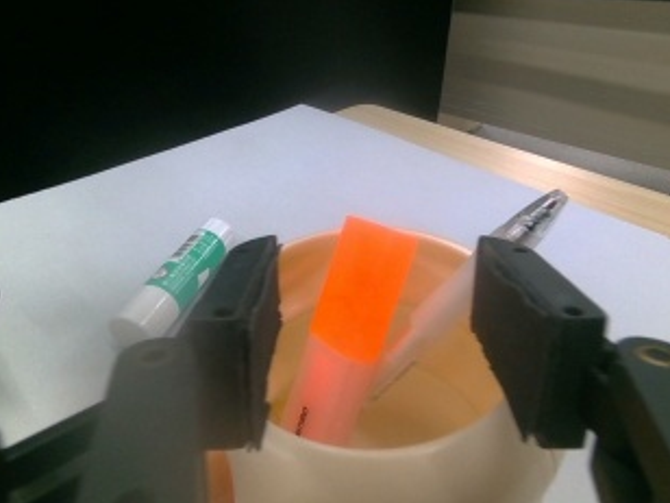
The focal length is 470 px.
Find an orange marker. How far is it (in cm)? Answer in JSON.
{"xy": [355, 310], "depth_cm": 13.8}
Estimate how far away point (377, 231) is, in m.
0.137
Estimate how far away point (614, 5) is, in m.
1.190
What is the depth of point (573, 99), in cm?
134.8
